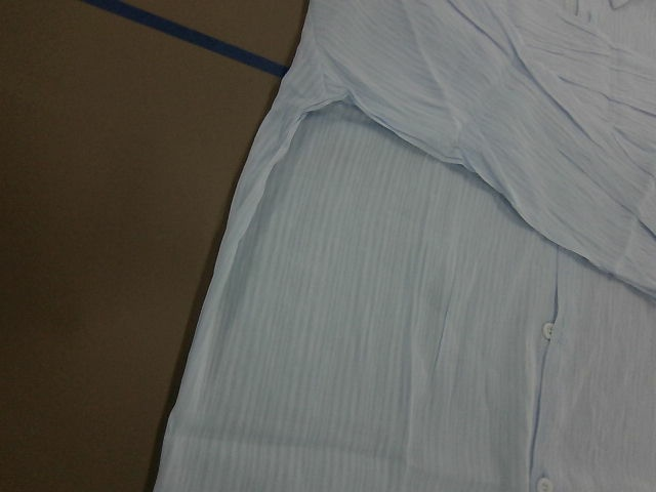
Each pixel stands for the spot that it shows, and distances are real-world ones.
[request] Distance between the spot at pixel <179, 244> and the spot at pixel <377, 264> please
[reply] 12.7 centimetres
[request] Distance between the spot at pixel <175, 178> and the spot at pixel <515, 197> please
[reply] 25.0 centimetres
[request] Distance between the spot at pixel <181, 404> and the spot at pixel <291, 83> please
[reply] 21.5 centimetres
